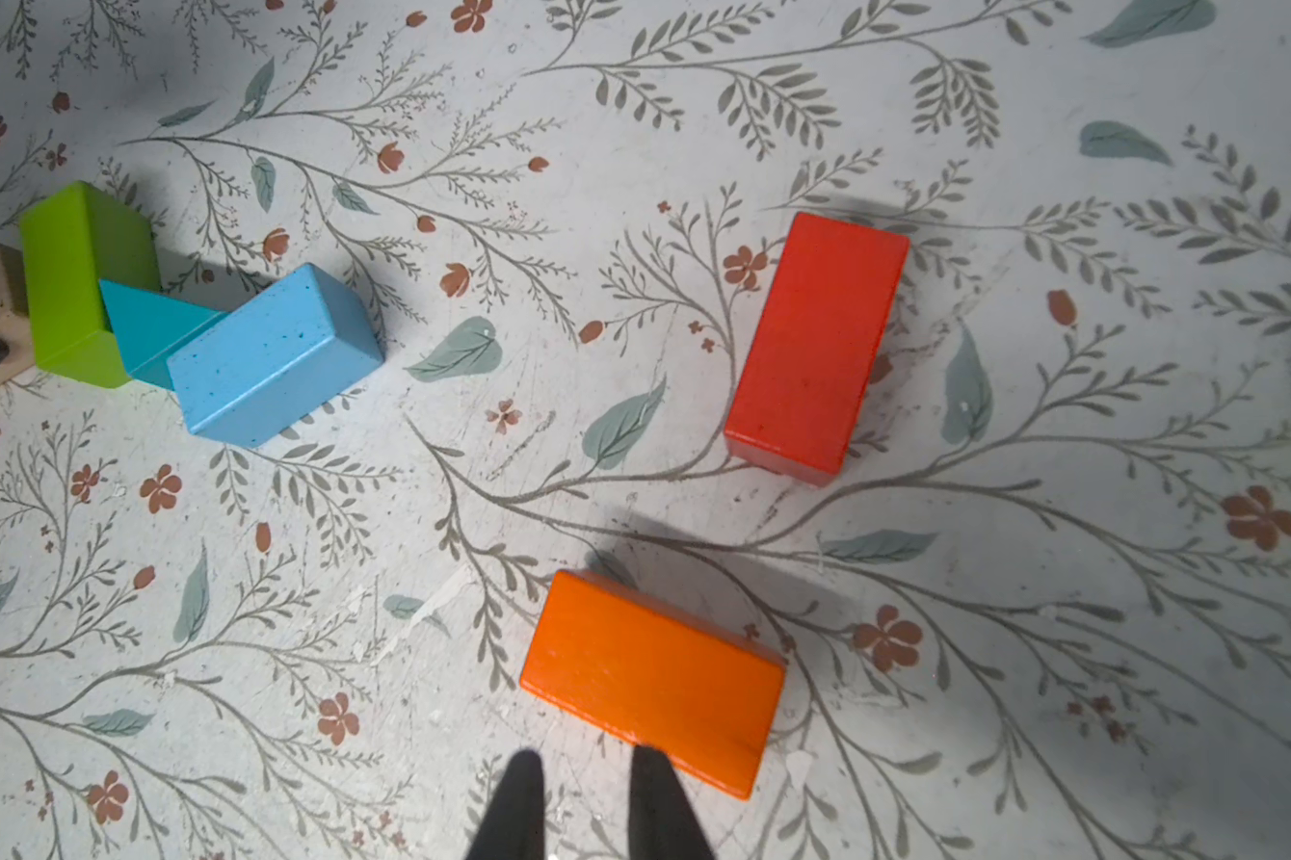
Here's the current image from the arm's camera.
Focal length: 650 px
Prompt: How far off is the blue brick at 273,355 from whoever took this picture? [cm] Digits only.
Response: 20.1

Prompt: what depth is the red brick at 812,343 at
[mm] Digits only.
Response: 163

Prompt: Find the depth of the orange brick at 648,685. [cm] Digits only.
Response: 15.6

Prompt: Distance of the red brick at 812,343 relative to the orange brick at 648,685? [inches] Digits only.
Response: 3.5

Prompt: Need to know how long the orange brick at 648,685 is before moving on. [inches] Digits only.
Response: 2.3

